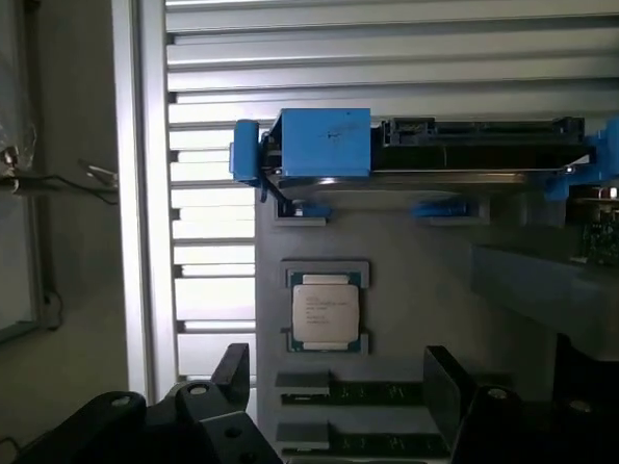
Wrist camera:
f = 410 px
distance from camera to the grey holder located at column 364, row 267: 26 cm.
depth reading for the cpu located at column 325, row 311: 26 cm.
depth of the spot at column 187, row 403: 9 cm.
